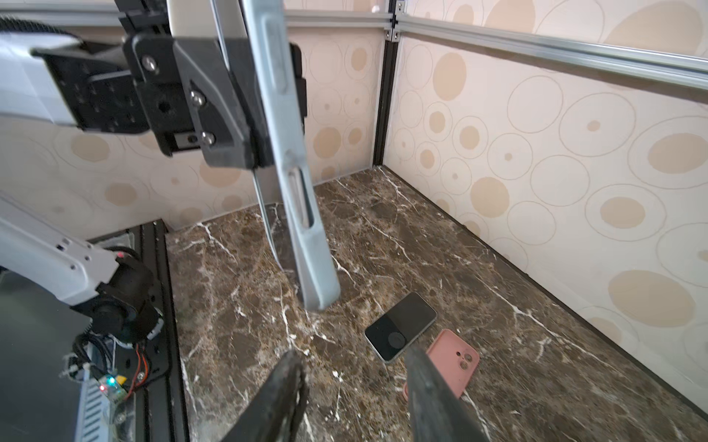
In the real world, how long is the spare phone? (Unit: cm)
approx. 14 centimetres

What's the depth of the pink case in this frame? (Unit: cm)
approx. 45 centimetres

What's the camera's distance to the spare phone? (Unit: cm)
approx. 48 centimetres

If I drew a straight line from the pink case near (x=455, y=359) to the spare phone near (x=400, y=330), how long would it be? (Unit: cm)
approx. 11 centimetres

